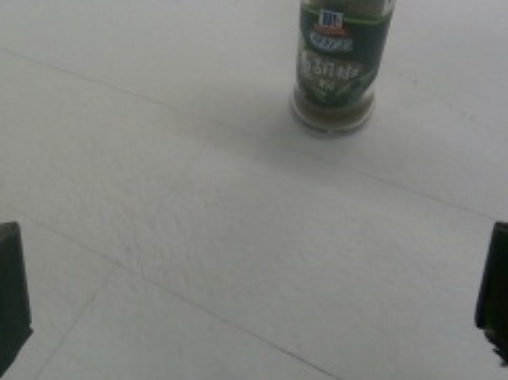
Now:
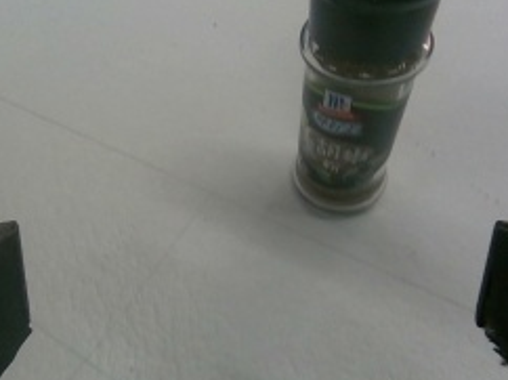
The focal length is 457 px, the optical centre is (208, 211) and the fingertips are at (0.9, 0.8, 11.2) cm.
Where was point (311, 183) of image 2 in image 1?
[308, 105]
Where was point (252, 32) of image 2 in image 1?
out of view
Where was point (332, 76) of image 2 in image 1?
out of view
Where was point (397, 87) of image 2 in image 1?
[383, 1]
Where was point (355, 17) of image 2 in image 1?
out of view
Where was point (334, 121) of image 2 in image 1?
[328, 38]
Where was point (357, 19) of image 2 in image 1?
out of view
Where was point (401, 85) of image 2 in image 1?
out of view
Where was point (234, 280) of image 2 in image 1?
[243, 192]
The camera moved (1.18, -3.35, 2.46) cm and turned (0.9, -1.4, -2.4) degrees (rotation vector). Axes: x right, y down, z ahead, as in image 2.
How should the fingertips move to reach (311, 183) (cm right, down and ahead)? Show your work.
Match in image 1: (308, 105)
Lens distortion: small
Without the rotation = (308, 105) rotated by (-0.9, 1.4, 2.4) degrees = (324, 116)
Shift in y = 116 − 183 = -67 px
Pixels from centre = 116 − 211 = -95 px
Depth = (focal length × move down − pixels from centre × move ahead) / shift = (457 × (-3.35) − (-95) × 2.46) / (-67) = (-1530.95 − (-233.7)) / (-67) = -1297.25 / (-67) = 19.4 cm
Right of the camera = (x − centre x) × depth / focal length = (311 − 208) × 19.4 / 457 = 4.4 cm
Down from the camera = (y − centre y) × depth / focal length = (183 − 211) × 19.4 / 457 = -1.2 cm
Offset = (right, down, depth) − fingertips = (4.4, -1.2, 19.4) − (0.9, 0.8, 11.2) = (3.5, -2.0, 8.2) cm
Between the fingers? no
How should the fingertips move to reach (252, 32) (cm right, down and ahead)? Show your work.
Match in image 1: out of view, so can't triangulate
Depth ≈ 28.5 cm
Right of the camera = (x − centre x) × depth / focal length = (252 − 208) × 28.5 / 457 = 2.7 cm
Down from the camera = (y − centre y) × depth / focal length = (32 − 211) × 28.5 / 457 = -11.2 cm
Offset = (right, down, depth) − fingertips = (2.7, -11.2, 28.5) − (0.9, 0.8, 11.2) = (1.8, -12.0, 17.3) cm
Between the fingers? no
